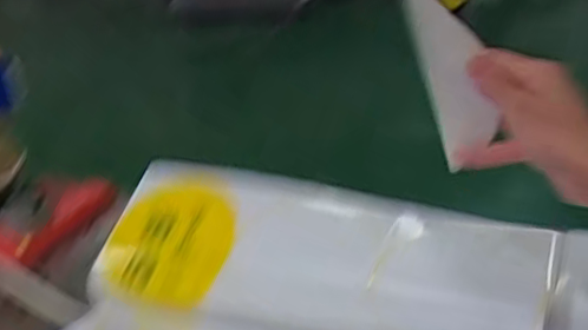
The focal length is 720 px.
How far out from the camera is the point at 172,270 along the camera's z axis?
71.5cm

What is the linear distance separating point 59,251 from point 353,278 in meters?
0.409

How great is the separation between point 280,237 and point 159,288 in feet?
0.426

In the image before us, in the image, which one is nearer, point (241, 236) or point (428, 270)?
point (428, 270)

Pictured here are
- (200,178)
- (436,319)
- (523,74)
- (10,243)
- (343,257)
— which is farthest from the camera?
(10,243)

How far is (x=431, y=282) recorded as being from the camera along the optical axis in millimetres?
591

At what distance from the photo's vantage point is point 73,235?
35.84 inches

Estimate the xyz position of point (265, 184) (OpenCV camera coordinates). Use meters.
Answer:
(-0.026, 0.020, 0.700)

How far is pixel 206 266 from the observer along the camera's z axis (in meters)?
0.706

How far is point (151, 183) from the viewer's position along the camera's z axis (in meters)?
0.784

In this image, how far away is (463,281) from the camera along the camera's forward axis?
1.901 ft

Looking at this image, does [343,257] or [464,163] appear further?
[343,257]

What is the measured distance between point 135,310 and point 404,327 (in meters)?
0.257

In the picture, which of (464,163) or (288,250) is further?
(288,250)

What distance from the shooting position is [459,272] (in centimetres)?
58.4

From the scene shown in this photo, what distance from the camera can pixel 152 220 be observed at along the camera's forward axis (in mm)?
728

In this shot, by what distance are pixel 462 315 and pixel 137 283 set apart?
1.050 ft

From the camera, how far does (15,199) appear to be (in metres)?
0.940

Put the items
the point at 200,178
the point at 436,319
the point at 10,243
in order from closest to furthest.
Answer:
the point at 436,319, the point at 200,178, the point at 10,243

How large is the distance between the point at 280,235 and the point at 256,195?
47mm

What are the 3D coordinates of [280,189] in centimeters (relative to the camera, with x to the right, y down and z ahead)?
(-1.1, 2.4, 69.2)

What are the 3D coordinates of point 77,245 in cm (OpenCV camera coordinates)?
(-25.4, 9.9, 90.9)

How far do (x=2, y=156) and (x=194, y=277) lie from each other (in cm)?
36.2
